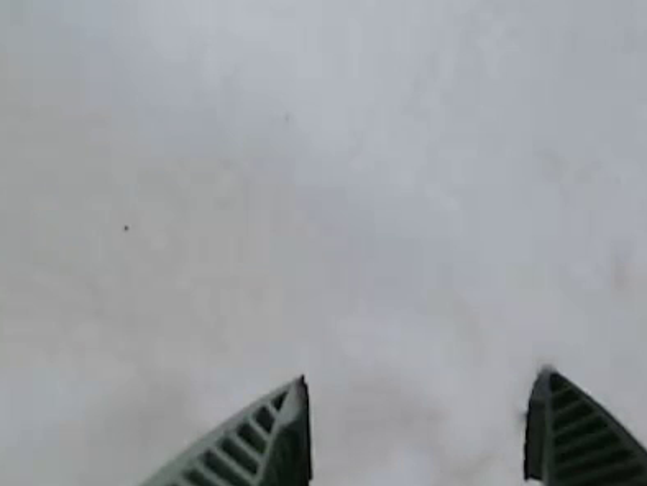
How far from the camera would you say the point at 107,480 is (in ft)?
0.488

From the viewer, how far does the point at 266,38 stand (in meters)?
0.145

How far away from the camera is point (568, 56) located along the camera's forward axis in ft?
0.473

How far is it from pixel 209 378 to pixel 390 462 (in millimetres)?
39

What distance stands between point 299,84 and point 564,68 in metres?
0.053

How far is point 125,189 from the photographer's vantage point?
146 mm

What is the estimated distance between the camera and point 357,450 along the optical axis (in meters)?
0.148

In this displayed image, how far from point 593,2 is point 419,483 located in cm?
10.2

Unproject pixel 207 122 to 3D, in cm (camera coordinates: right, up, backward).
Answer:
(-2.2, 2.4, -14.5)

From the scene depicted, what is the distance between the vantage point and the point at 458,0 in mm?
144

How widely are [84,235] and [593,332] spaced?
4.00 inches

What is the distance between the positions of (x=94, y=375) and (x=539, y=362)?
0.087 m

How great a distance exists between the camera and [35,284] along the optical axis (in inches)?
5.79

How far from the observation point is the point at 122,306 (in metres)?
0.147

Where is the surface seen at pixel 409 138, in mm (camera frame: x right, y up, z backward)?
(17, 21, -145)

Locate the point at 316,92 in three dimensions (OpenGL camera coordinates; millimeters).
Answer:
(-1, 30, -145)

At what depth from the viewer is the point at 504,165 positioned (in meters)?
0.145

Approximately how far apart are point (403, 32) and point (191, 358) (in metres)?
0.076
